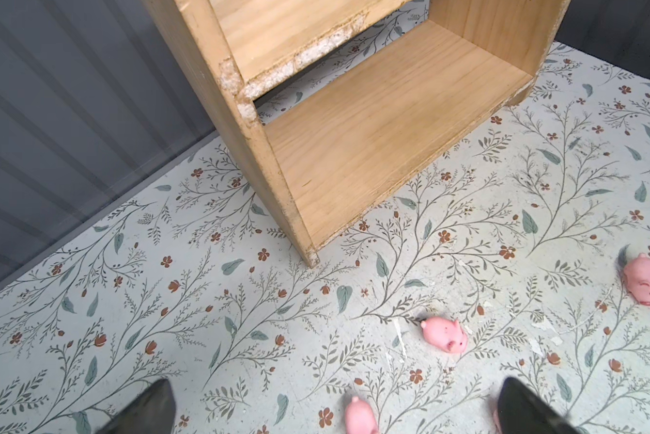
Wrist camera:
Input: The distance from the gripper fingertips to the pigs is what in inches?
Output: 11.3
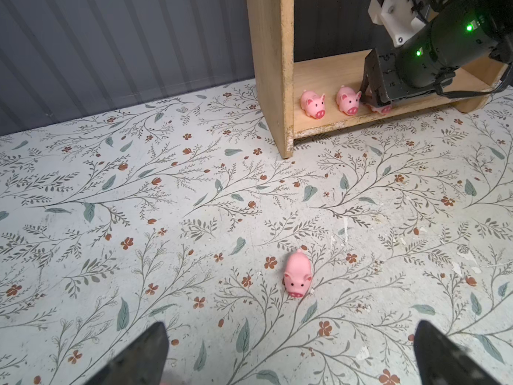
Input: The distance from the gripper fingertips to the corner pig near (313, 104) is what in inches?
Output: 13.1
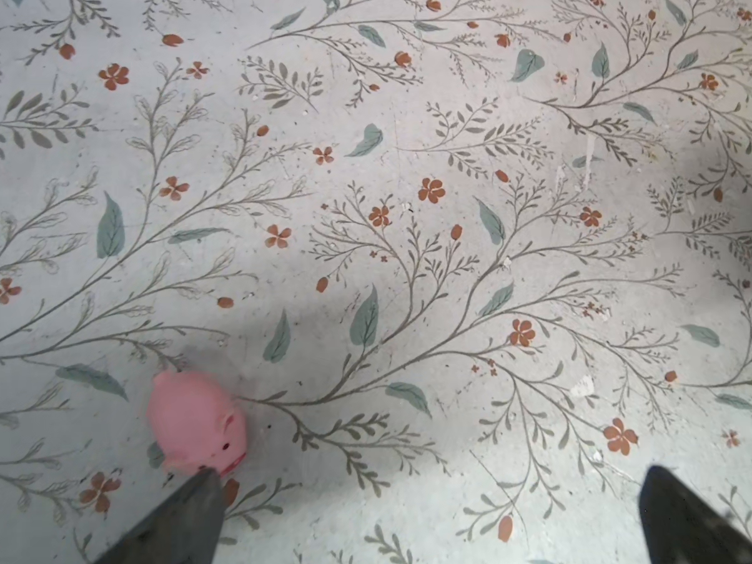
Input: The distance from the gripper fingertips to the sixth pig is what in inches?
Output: 5.2
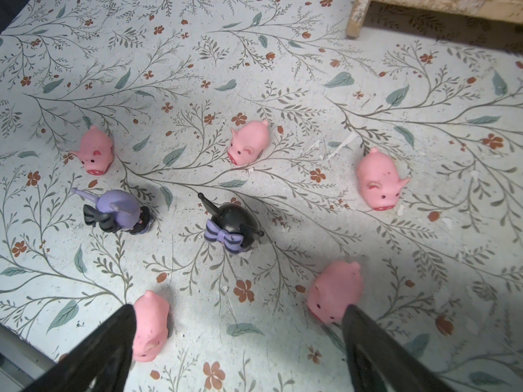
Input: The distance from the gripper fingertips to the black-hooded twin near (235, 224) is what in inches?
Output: 2.8
